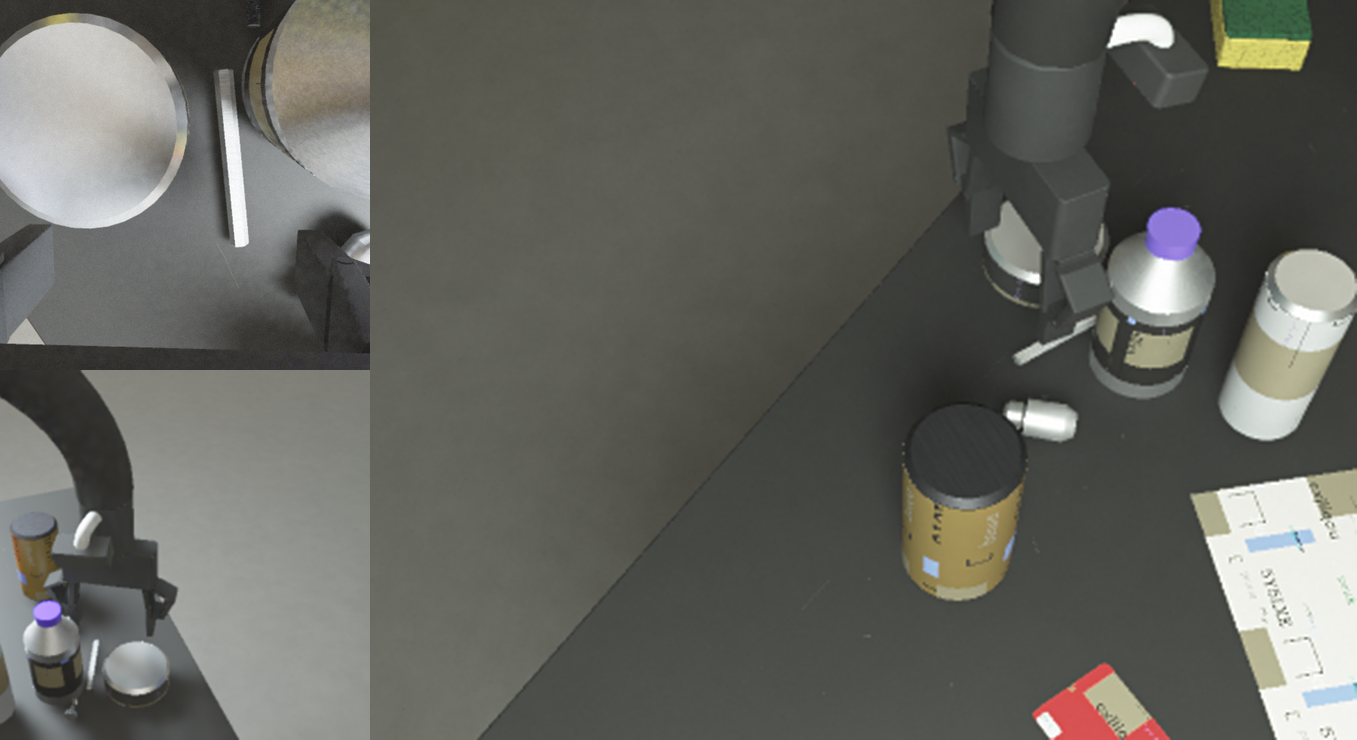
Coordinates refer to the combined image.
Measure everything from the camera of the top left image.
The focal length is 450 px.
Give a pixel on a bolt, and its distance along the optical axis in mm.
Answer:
(253, 3), 188 mm

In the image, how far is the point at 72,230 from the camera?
22.1 centimetres

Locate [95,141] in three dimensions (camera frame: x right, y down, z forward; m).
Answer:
(-0.035, -0.017, 0.177)

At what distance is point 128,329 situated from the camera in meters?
0.23

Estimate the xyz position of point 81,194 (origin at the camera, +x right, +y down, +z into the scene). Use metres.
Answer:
(-0.042, 0.004, 0.181)

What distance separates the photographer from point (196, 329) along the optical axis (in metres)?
0.23

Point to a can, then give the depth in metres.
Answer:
(81, 120), 0.175 metres

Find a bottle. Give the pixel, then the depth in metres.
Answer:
(366, 86), 0.092 metres

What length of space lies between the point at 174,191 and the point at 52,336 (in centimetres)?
10.0

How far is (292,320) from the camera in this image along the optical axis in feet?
0.74

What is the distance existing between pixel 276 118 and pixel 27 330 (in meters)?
1.25

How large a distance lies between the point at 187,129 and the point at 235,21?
0.06 m

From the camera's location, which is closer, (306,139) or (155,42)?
(306,139)

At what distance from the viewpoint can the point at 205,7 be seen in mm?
198

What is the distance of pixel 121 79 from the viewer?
0.562 ft

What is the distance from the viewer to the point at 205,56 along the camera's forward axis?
20.2 cm

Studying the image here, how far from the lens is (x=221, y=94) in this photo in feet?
0.65

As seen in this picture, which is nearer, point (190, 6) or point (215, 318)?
point (190, 6)

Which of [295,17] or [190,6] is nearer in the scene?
[295,17]

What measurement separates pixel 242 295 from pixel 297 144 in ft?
0.42
